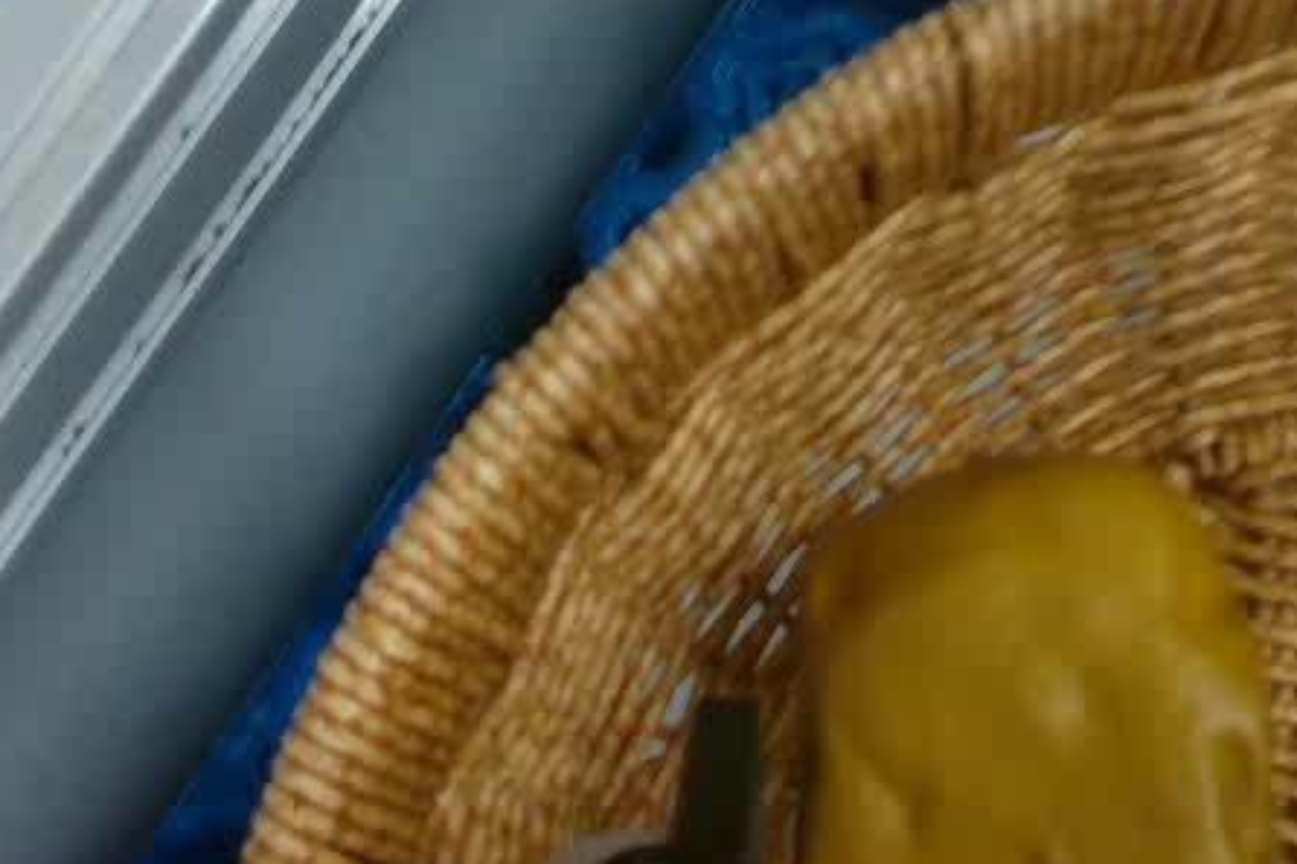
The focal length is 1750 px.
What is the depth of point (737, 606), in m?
0.208
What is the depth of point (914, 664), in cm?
18.3
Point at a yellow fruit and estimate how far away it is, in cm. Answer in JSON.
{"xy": [1042, 789], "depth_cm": 17.9}
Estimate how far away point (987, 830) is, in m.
0.179
